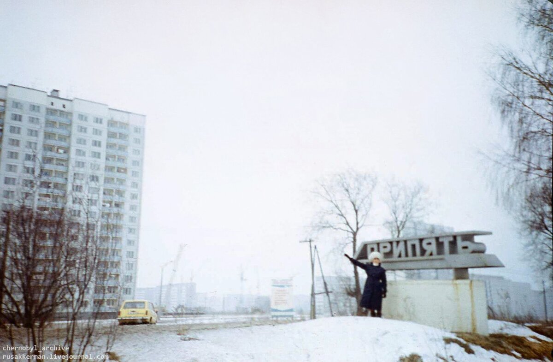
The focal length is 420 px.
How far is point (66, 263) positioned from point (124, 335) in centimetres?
335

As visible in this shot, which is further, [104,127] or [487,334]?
[104,127]

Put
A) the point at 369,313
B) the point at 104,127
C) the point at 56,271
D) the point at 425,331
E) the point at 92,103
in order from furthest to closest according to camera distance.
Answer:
1. the point at 92,103
2. the point at 104,127
3. the point at 369,313
4. the point at 425,331
5. the point at 56,271

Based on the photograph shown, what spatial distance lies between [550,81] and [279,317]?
1722 centimetres

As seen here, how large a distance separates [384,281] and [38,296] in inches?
309

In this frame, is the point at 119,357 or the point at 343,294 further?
the point at 343,294

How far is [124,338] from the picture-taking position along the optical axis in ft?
26.5

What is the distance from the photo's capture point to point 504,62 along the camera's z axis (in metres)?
9.98

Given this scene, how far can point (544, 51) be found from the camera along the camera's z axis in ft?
31.0

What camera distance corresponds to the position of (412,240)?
11945 millimetres

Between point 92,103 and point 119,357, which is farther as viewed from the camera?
point 92,103

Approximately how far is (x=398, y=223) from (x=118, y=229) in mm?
25537

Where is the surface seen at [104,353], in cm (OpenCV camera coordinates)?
(-263, 264, 641)

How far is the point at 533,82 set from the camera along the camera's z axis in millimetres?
9539

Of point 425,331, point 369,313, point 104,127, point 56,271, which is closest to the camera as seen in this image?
point 56,271

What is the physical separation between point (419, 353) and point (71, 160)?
38.8 ft

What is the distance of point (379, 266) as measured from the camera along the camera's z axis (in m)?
11.1

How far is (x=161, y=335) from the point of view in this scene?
857cm

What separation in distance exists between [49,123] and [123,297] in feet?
29.7

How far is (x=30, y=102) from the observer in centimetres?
1138

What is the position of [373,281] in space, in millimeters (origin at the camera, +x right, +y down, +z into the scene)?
(2477, 2589, 10750)

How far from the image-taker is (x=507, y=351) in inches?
332

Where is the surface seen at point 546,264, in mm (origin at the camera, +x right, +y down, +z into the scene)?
(19830, 6164, 30797)
